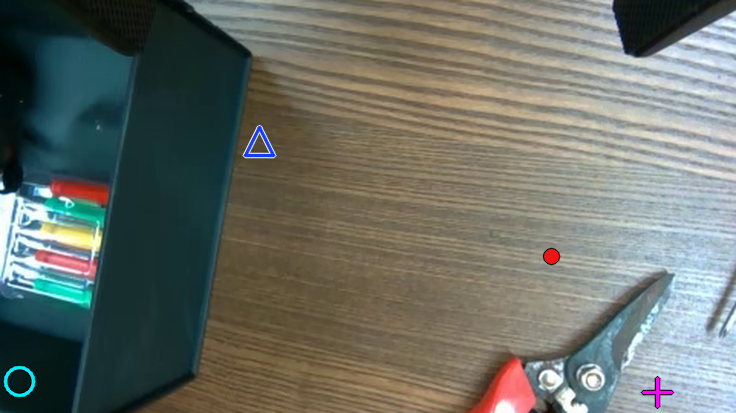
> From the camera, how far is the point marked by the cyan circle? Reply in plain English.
I'd say 228 mm.
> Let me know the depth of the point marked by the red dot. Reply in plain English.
That's 233 mm.
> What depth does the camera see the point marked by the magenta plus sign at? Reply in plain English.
221 mm.
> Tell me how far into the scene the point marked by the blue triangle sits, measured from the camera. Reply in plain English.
269 mm from the camera.
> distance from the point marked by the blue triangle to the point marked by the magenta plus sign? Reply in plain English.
Straight line: 230 mm.
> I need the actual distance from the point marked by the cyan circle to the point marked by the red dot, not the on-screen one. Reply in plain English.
It comes to 252 mm.
